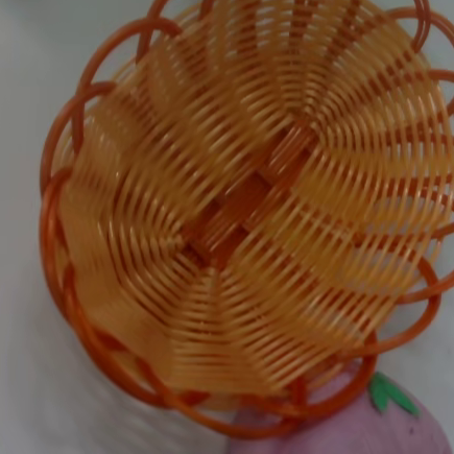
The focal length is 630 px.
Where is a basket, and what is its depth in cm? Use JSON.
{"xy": [247, 192], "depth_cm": 22.4}
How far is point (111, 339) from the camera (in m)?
0.163
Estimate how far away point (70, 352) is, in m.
0.187
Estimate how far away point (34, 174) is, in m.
0.198
